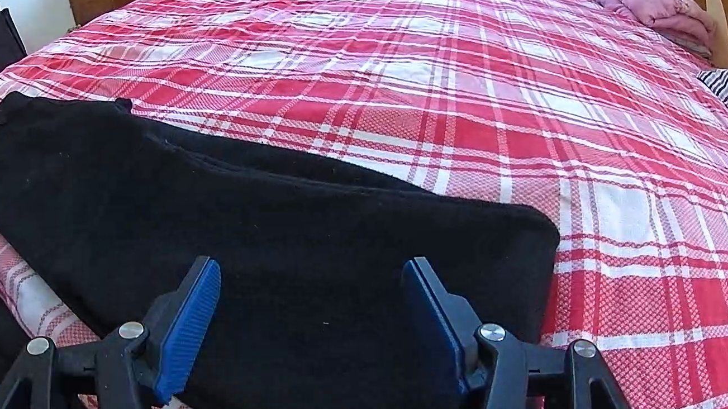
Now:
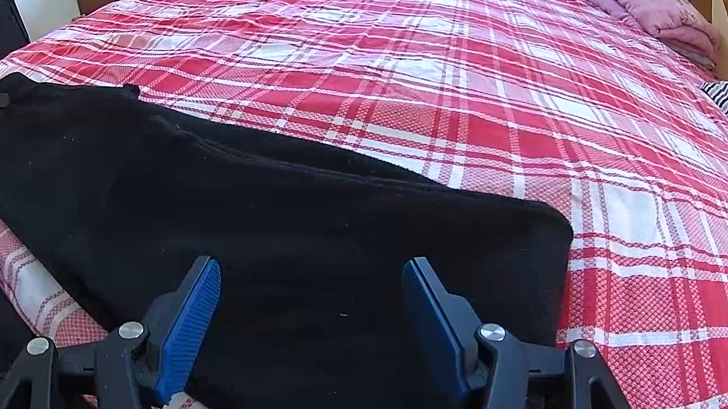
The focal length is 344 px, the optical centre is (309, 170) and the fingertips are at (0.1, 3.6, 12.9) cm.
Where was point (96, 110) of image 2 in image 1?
[89, 125]
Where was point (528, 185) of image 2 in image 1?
[515, 187]
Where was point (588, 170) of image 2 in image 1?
[577, 169]
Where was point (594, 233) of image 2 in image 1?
[583, 234]
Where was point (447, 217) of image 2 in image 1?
[434, 222]
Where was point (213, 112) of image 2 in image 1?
[202, 123]
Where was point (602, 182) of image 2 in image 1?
[592, 181]
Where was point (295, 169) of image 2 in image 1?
[282, 180]
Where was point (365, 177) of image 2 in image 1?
[349, 187]
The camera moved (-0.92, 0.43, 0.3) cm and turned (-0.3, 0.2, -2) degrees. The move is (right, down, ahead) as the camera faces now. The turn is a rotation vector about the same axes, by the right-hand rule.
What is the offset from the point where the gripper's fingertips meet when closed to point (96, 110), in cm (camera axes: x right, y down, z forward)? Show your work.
In image 1: (89, 125)
Lens distortion: too large to triangulate
Depth ≈ 26.9 cm
Right of the camera ≈ -19.6 cm
Down from the camera ≈ -5.5 cm
Offset = (right, down, depth) - fingertips = (-19.6, -5.5, 26.9) - (0.1, 3.6, 12.9) = (-19.7, -9.1, 14.0) cm
Would the fingertips close on that exact spot? no
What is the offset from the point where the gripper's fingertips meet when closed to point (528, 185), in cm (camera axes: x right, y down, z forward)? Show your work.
In image 1: (515, 187)
Lens distortion: too large to triangulate
Depth ≈ 17.4 cm
Right of the camera ≈ 13.0 cm
Down from the camera ≈ 0.9 cm
Offset = (right, down, depth) - fingertips = (13.0, 0.9, 17.4) - (0.1, 3.6, 12.9) = (12.9, -2.7, 4.5) cm
Would the fingertips close on that exact spot? no
